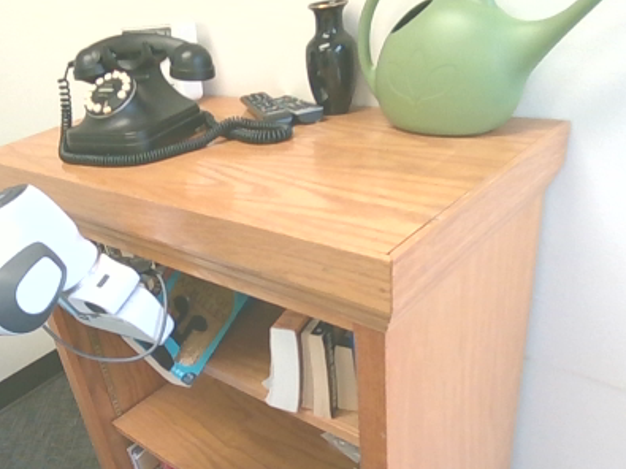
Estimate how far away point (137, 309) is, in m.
0.78
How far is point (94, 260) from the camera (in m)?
0.79
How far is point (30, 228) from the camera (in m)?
0.72
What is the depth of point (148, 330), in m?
0.79
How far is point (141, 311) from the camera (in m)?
0.79
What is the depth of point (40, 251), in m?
0.71
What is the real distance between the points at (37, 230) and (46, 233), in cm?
1.2
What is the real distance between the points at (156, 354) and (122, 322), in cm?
9.9
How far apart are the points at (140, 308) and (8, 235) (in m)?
0.18
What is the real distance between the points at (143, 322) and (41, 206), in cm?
18.4
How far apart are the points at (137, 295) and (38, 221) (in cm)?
14.9
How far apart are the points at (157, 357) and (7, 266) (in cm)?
28.5
